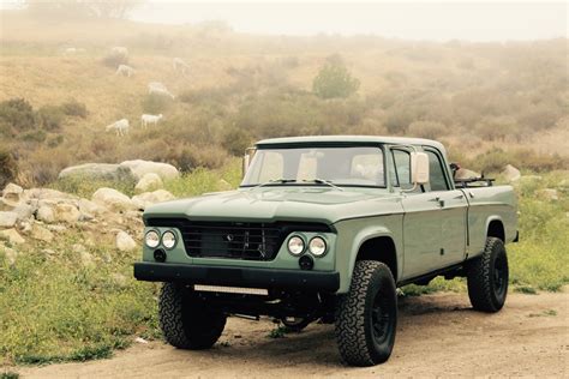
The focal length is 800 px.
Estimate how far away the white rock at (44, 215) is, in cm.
1139.5
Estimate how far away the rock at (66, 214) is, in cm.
1156.2
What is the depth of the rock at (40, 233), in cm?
1060.9
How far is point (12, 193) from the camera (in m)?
12.39
